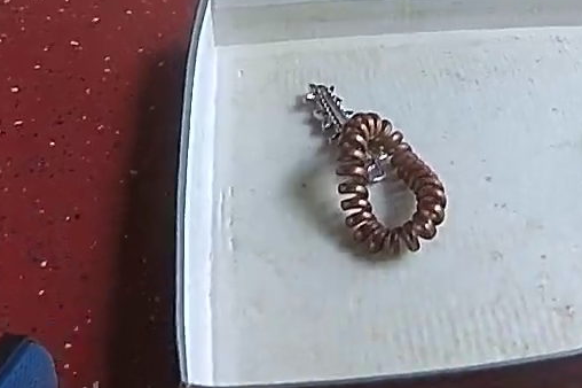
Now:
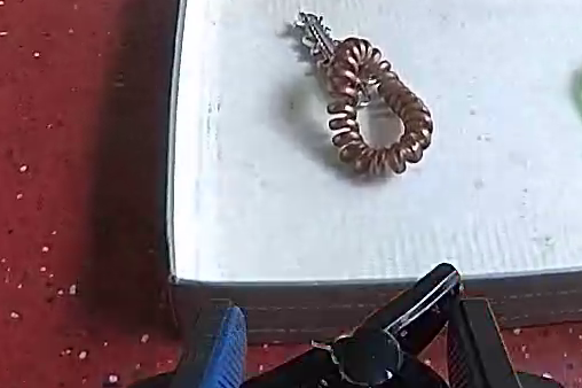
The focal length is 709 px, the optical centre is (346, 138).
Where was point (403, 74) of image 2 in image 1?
[416, 144]
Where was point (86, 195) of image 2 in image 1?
[105, 290]
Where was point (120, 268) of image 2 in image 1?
[142, 362]
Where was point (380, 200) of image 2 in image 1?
[396, 280]
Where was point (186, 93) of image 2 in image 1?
[194, 185]
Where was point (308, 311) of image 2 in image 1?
out of view
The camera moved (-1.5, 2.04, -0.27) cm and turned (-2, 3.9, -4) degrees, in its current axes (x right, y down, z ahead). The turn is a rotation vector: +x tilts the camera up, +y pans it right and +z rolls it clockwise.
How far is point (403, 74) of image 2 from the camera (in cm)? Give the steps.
Same point in image 1: (416, 144)
Lens distortion: small
Without the rotation = (416, 144) rotated by (2, -3.9, 4) degrees = (368, 122)
Disparity in y = 122 - 74 = 48 px
Pixels from centre = 122 - 138 = -16 px
Depth = (focal length * move down - pixels from centre * move ahead) / disparity = (709 * 2.04 - (-16) * (-0.27)) / 48 = (1446.36 - 4.32) / 48 = 1442.04 / 48 = 30.0 cm
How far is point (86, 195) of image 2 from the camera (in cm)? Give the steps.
Same point in image 1: (105, 290)
Lens distortion: too large to triangulate
Depth ≈ 25.1 cm
